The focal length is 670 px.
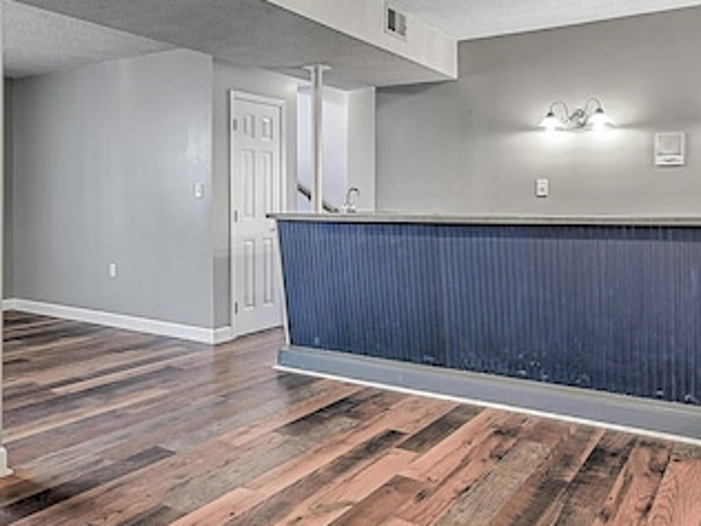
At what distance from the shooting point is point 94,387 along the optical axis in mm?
4198

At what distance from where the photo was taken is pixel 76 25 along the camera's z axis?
4.72 meters

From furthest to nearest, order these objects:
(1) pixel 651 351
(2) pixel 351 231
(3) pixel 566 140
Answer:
(3) pixel 566 140, (2) pixel 351 231, (1) pixel 651 351

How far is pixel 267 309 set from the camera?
6103 millimetres

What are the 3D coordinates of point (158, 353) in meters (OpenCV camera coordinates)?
(-1.44, 0.67, 5.09)

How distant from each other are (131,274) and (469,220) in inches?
140

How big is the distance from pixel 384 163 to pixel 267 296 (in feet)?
5.27

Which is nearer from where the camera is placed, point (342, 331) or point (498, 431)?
point (498, 431)

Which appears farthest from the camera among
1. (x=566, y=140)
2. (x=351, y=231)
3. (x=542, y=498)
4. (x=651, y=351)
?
(x=566, y=140)

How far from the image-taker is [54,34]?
4.97 meters

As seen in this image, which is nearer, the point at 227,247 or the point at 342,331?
the point at 342,331

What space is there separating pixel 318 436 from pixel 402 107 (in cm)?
337

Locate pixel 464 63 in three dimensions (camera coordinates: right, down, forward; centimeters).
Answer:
(95, -167, 541)

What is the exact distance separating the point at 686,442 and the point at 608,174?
7.26 feet

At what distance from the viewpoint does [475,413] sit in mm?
3653

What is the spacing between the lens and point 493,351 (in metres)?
3.82

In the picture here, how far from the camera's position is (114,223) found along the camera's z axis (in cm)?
616

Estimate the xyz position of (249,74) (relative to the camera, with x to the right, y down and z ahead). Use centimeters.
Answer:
(-88, -166, 571)

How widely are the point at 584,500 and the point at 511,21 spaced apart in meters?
3.47

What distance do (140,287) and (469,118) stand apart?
3.22 m

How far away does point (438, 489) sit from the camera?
2718 mm

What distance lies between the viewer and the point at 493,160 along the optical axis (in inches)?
210

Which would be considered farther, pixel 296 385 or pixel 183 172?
pixel 183 172
